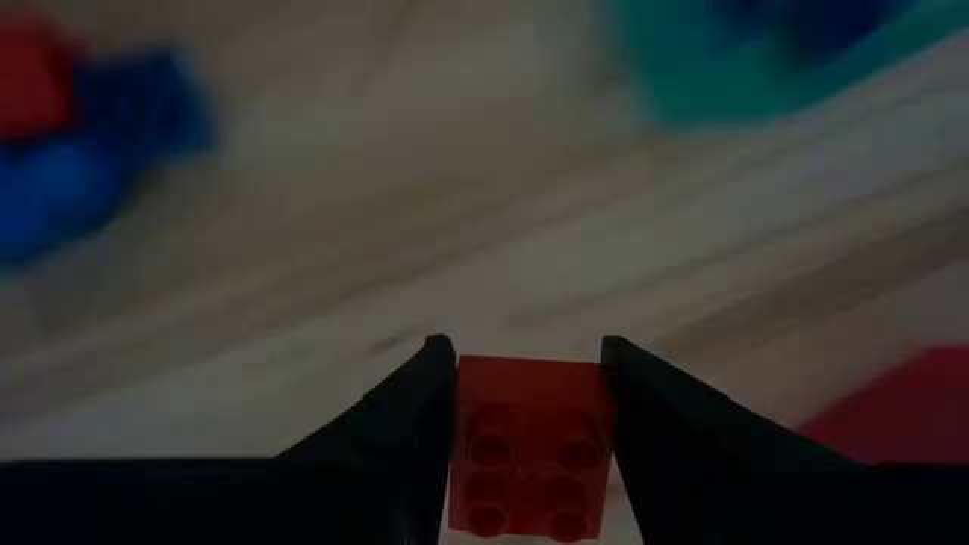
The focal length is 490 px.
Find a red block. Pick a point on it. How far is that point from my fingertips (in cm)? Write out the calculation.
Where the fingertips would meet: at (533, 362), depth ≈ 11.0 cm
Red block: at (536, 409), depth ≈ 8.7 cm
Forward = object depth - fingertip depth = 8.7 - 11.0 = -2.3 cm
Right of the fingertips ≈ -0.1 cm
Down from the fingertips ≈ 0.4 cm
Straight-line distance = √(forward² + right² + down²) = √((-2.3)² + (-0.1)² + 0.4²) = 2.3 cm
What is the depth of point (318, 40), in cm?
19.3
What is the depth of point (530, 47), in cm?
20.8
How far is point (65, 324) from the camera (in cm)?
18.6
